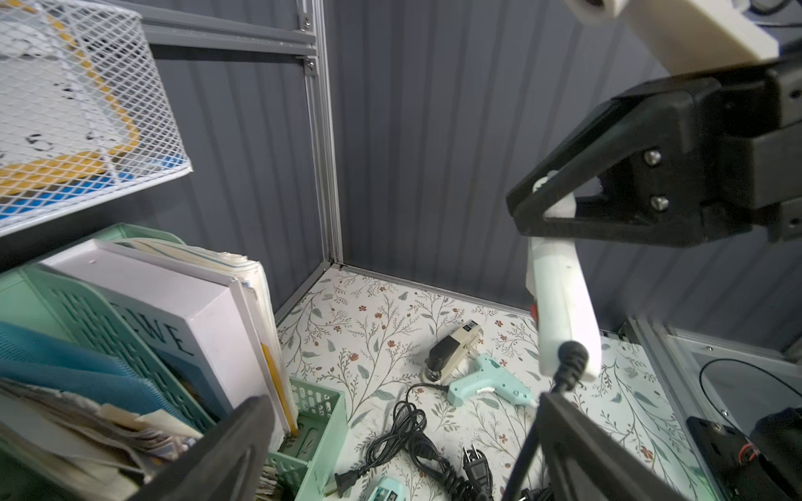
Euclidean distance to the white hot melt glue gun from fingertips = 8.8 centimeters
